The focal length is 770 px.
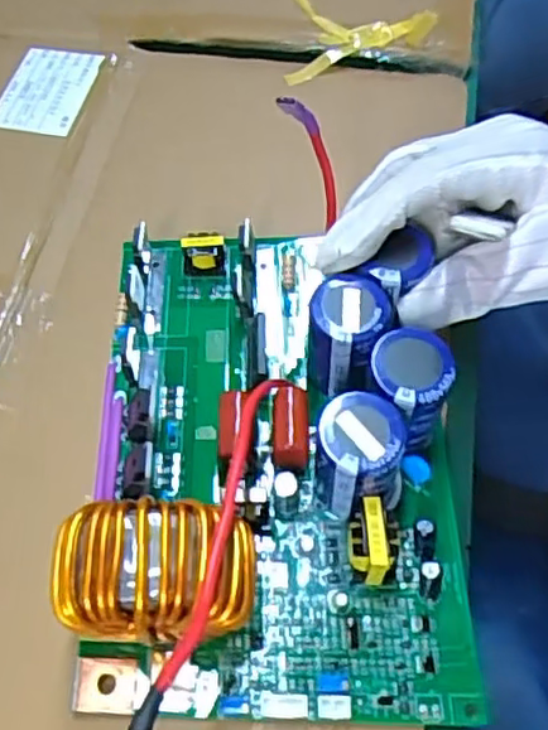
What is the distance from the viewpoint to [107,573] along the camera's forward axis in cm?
23.9

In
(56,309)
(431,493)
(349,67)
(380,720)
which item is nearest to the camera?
(380,720)

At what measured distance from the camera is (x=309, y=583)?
0.295 meters

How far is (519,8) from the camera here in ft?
2.190

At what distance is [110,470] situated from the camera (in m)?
0.318

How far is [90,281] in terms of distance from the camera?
367mm

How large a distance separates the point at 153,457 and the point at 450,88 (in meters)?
0.265

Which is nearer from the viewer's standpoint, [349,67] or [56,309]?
[56,309]

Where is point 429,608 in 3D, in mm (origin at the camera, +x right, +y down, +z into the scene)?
(54, 84, 292)

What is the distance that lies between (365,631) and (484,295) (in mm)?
129

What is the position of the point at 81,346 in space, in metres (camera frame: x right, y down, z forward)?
(-0.089, -0.009, 0.351)

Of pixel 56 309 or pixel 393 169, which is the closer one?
pixel 393 169

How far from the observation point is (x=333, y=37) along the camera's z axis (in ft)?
1.420

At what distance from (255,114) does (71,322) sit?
6.57 inches

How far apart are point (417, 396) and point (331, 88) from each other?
0.225 metres

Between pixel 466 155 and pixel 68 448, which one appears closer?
pixel 466 155

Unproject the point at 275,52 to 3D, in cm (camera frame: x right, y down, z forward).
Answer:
(0.2, -18.1, 42.8)

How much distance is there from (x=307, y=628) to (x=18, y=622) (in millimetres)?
106

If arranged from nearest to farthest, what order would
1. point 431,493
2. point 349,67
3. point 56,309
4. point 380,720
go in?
point 380,720, point 431,493, point 56,309, point 349,67

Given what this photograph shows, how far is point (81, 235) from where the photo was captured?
0.380m

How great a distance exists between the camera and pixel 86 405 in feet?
1.102

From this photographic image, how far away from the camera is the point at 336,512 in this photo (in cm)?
30.3

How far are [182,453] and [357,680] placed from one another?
0.102m
